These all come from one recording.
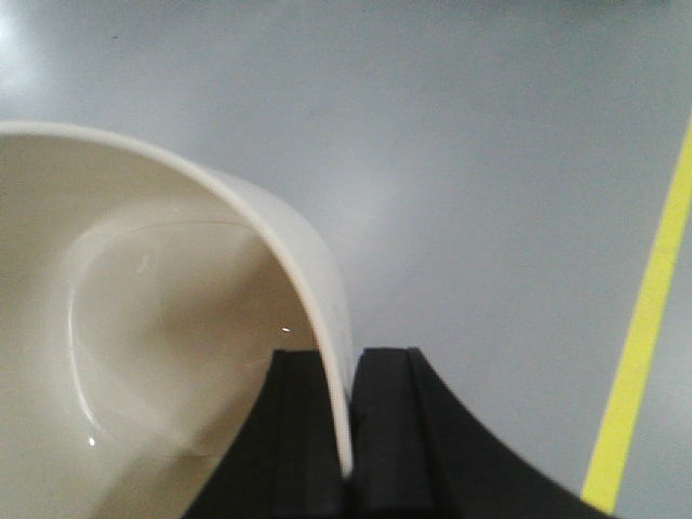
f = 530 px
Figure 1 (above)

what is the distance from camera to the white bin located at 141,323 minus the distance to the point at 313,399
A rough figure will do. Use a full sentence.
Behind the point at 313,399, at a greater camera distance, sits the white bin located at 141,323, by 82 millimeters.
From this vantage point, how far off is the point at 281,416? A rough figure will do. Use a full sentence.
The z-distance from the camera to the point at 281,416 is 91 millimeters.
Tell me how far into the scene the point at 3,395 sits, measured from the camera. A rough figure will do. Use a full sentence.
The point at 3,395 sits 154 millimeters from the camera.
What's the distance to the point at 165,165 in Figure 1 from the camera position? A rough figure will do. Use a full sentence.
The range from the camera to the point at 165,165 in Figure 1 is 138 millimeters.
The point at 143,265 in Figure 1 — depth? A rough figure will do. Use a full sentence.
The estimated depth of the point at 143,265 in Figure 1 from the camera is 172 millimeters.
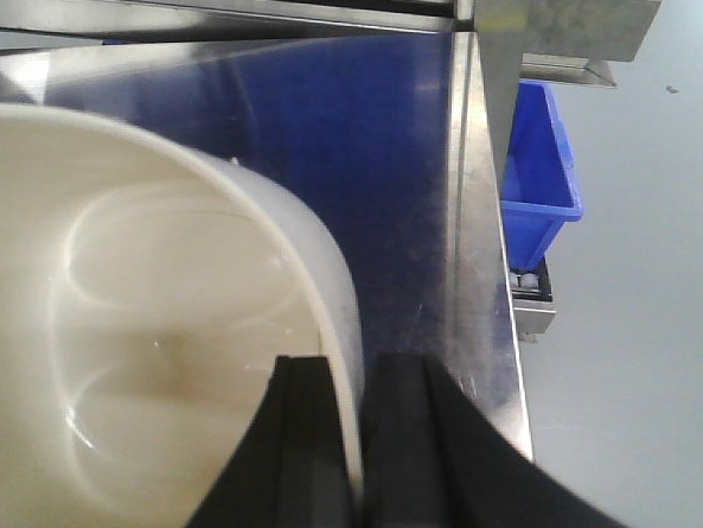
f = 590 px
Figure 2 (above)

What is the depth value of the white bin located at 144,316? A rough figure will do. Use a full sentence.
The camera is separated from the white bin located at 144,316 by 174 millimeters.
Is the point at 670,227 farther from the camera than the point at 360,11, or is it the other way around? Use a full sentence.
Checking the point at 670,227 against the point at 360,11, the farther from the camera turns out to be the point at 670,227.
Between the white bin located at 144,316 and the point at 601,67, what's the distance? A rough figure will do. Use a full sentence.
Measured in 3D, the distance from the white bin located at 144,316 to the point at 601,67 is 624 millimeters.
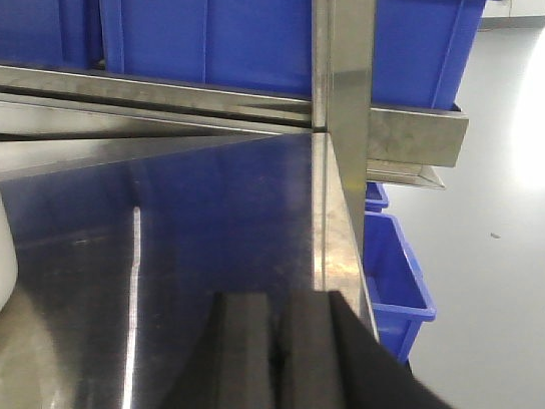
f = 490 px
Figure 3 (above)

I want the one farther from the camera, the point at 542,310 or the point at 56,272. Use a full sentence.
As for the point at 542,310 and the point at 56,272, the farther away is the point at 542,310.
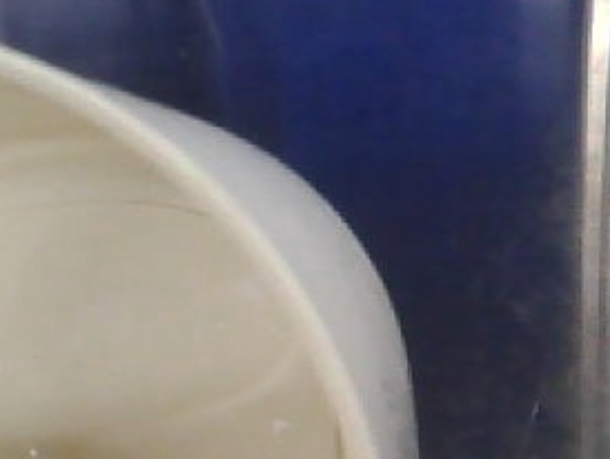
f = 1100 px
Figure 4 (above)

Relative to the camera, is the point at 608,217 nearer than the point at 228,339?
Nope
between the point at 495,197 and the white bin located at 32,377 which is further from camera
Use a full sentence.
Of the two, the point at 495,197 and the white bin located at 32,377, the farther is the point at 495,197.
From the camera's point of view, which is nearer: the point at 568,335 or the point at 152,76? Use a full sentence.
Comparing the point at 568,335 with the point at 152,76, the nearer to the camera is the point at 568,335.
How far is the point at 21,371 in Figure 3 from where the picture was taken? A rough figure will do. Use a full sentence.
The point at 21,371 in Figure 3 sits 269 millimeters from the camera.
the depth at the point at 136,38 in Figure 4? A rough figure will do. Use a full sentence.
The estimated depth of the point at 136,38 in Figure 4 from the camera is 504 millimeters.
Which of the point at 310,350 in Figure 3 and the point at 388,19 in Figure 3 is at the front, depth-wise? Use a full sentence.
Of the point at 388,19 in Figure 3 and the point at 310,350 in Figure 3, the one nearer the lens is the point at 310,350 in Figure 3.
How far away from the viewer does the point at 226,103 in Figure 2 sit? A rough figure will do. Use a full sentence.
The depth of the point at 226,103 in Figure 2 is 494 millimeters.
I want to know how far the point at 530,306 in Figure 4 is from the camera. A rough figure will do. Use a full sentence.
From where the picture was taken, the point at 530,306 in Figure 4 is about 370 millimeters away.
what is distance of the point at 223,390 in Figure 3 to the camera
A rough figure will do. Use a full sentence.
From the lens, the point at 223,390 in Figure 3 is about 81 millimeters away.
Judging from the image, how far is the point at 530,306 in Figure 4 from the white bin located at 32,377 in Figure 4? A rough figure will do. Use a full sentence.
A string stretched from the point at 530,306 in Figure 4 to the white bin located at 32,377 in Figure 4 would measure 225 millimeters.
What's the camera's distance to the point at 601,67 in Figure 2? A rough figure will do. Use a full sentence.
The distance from the camera to the point at 601,67 in Figure 2 is 643 millimeters.
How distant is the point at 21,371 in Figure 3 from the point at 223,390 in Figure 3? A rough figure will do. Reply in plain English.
Straight-line distance, the point at 223,390 in Figure 3 to the point at 21,371 in Figure 3: 233 millimeters.
